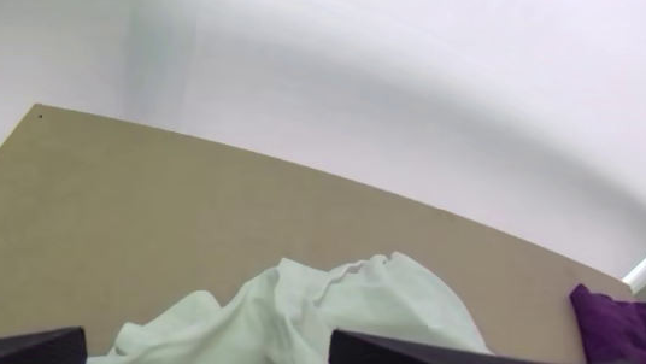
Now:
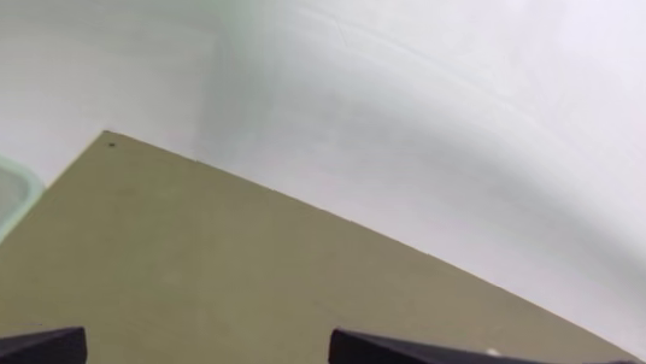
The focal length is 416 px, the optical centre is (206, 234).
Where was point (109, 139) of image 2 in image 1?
[38, 111]
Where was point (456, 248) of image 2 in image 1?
[387, 175]
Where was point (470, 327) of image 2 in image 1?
[402, 246]
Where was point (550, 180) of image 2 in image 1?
[472, 101]
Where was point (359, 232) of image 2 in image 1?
[282, 167]
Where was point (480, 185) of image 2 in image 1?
[400, 111]
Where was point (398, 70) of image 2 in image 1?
[301, 12]
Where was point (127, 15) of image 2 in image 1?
out of view
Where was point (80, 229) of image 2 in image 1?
[19, 196]
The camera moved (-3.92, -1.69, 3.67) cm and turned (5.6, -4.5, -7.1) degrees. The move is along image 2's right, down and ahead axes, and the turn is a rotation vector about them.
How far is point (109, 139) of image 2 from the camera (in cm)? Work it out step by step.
Match in image 1: (38, 111)
Lens distortion: too large to triangulate
Estimated depth ≈ 49.6 cm
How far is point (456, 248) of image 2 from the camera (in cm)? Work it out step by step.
Match in image 1: (387, 175)
Lens distortion: too large to triangulate
Estimated depth ≈ 52.3 cm
